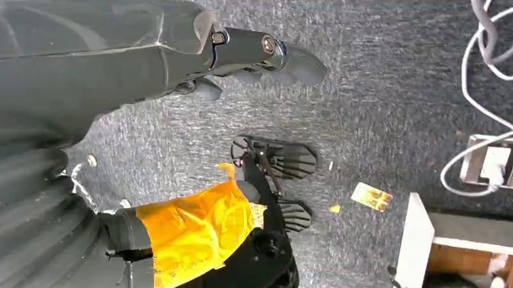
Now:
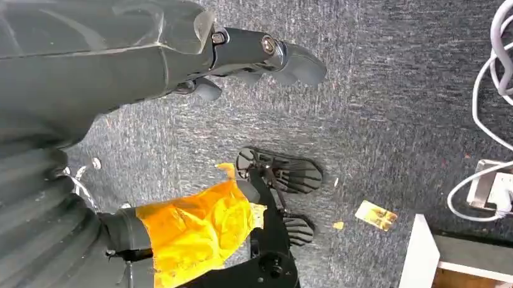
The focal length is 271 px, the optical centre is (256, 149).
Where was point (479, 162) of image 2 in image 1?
[471, 138]
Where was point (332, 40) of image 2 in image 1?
[320, 22]
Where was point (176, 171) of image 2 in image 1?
[171, 164]
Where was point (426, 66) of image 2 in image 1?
[414, 43]
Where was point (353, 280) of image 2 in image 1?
[352, 262]
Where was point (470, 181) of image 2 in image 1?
[462, 157]
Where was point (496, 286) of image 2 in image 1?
[492, 259]
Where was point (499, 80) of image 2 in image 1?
[485, 50]
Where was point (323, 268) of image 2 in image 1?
[322, 252]
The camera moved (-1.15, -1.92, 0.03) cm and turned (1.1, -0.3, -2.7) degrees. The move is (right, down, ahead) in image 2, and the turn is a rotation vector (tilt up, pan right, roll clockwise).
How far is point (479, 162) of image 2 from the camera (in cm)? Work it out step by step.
In image 1: (471, 138)
Lens distortion: small
With the camera's turn undone = (471, 138) rotated by (-1.1, 0.3, 2.7) degrees = (473, 153)
Parallax in y = 153 - 162 = -9 px, too small to triangulate
Estimated depth: about 54.5 cm
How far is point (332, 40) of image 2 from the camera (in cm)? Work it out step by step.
In image 1: (320, 22)
Lens distortion: small
With the camera's turn undone = (320, 22) rotated by (-1.1, 0.3, 2.7) degrees = (327, 31)
Parallax in y = 31 - 40 = -9 px, too small to triangulate
Estimated depth: about 58.2 cm
